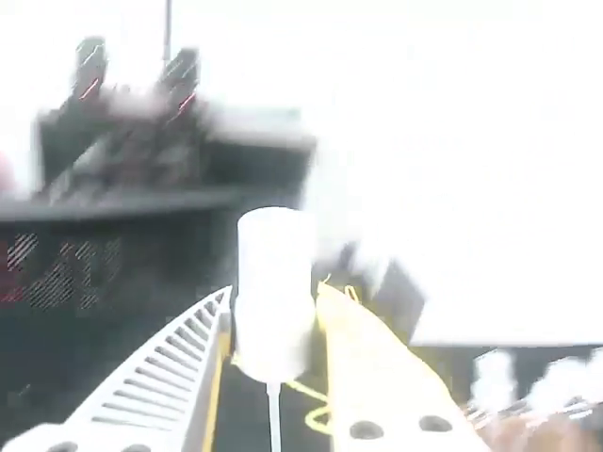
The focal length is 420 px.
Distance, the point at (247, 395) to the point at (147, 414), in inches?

16.5 in

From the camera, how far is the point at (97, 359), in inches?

19.7 in

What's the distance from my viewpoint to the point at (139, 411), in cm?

7.9 cm

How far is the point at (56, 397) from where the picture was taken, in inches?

17.4 in

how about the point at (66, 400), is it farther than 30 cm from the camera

yes

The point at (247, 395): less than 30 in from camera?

yes

